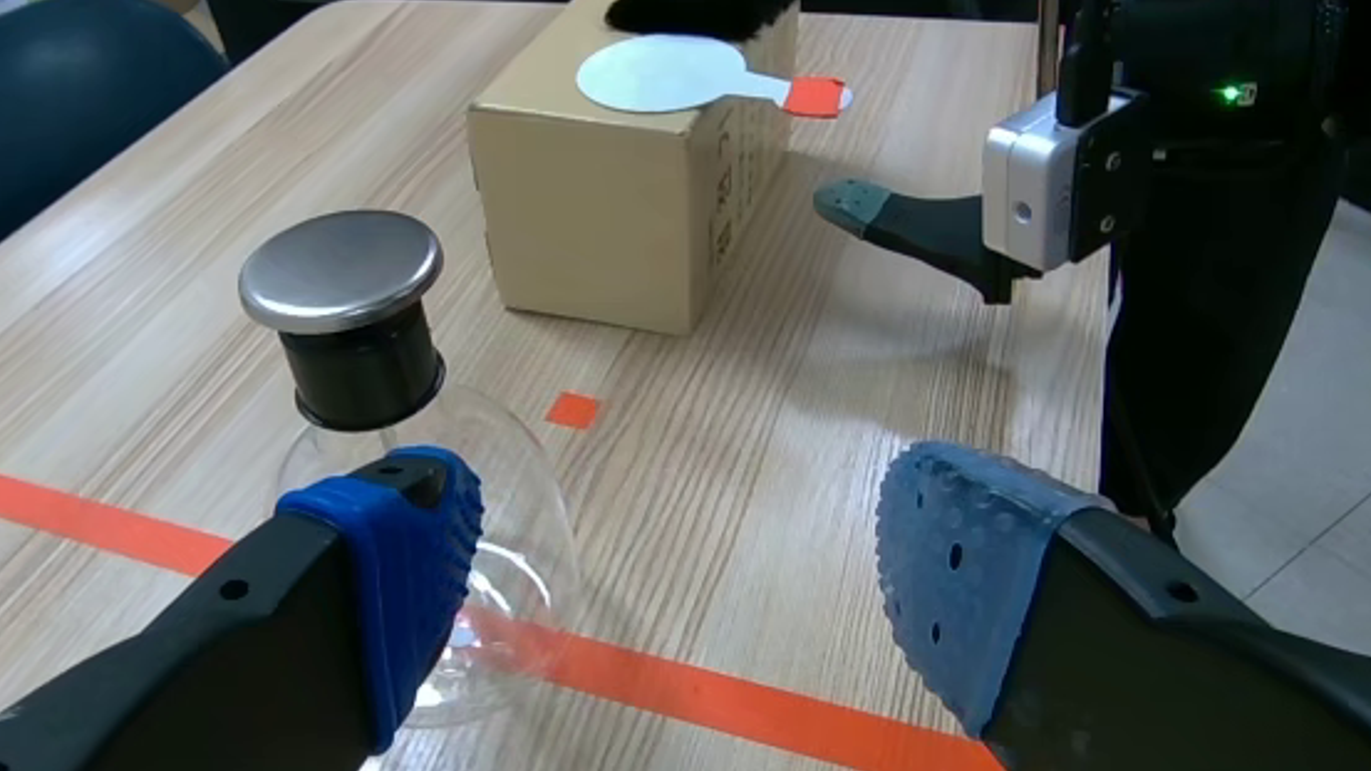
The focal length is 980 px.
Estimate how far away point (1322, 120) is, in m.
0.293
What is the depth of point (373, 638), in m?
0.114
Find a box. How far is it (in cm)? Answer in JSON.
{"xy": [621, 211], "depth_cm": 41.0}
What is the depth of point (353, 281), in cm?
23.0
